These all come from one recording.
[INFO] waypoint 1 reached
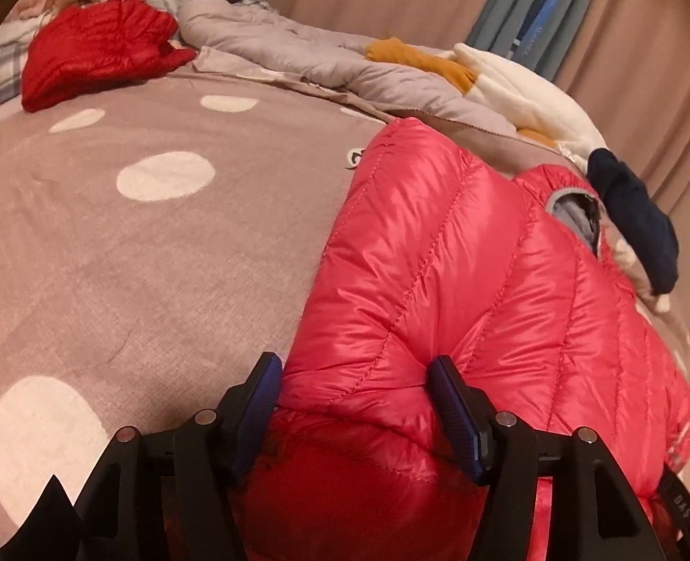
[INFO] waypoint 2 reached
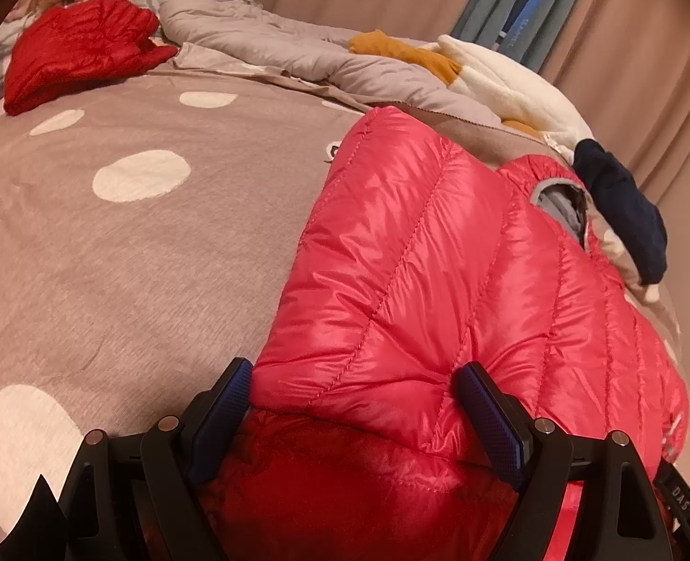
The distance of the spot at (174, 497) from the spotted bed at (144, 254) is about 0.11 m.
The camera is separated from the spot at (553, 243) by 0.13 m.
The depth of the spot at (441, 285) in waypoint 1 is 0.11 m.
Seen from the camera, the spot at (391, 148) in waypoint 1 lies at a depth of 0.13 m.
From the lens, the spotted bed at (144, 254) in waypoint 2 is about 0.11 m away.
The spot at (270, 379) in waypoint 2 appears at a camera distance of 0.08 m.
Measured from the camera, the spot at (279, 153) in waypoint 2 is 0.21 m away.
